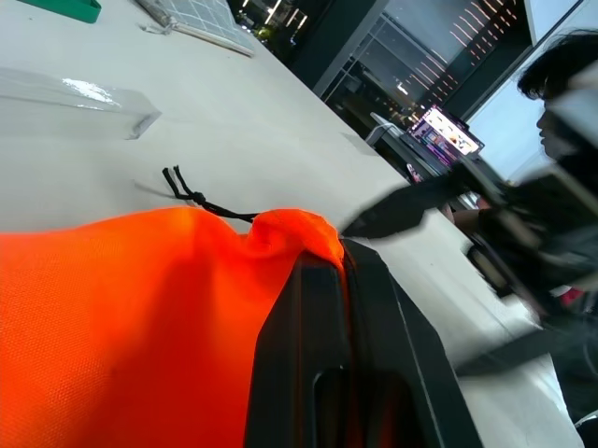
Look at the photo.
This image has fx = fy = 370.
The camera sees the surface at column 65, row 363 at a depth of 0.090 meters.
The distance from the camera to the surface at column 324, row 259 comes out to 0.080 meters.
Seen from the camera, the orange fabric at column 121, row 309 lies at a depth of 0.102 meters.
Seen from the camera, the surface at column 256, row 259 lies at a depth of 0.109 meters.
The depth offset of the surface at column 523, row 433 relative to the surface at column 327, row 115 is -0.383 meters.
